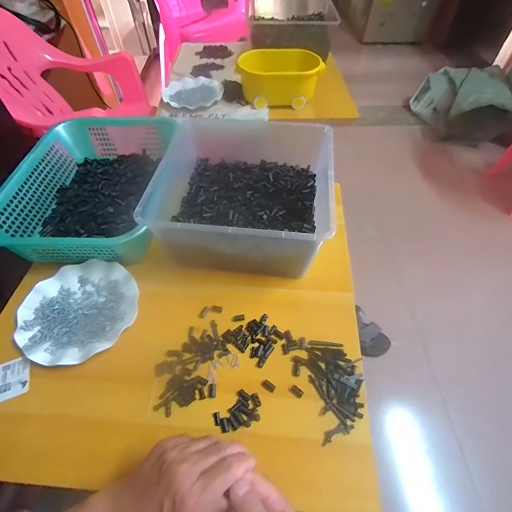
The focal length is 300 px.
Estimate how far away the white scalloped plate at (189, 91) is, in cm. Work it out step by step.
Edges: (162, 93), (223, 93)
True span ≈ 18.9 cm
Span in the image = 223 - 162 = 61 px
Distance = focal length · true span / span in the image = 300 · 18.9 / 61 = 93.0 cm
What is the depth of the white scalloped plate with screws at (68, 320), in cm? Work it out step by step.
Edges: (16, 312), (137, 312)
True span ≈ 19.8 cm
Span in the image = 137 - 16 = 121 px
Distance = focal length · true span / span in the image = 300 · 19.8 / 121 = 49.1 cm
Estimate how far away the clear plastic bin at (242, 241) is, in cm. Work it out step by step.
Edges: (134, 211), (335, 210)
True span ≈ 37.8 cm
Span in the image = √((335 - 134)² + (211 - 210)²) = 201 px
Distance = focal length · true span / span in the image = 300 · 37.8 / 201 = 56.4 cm
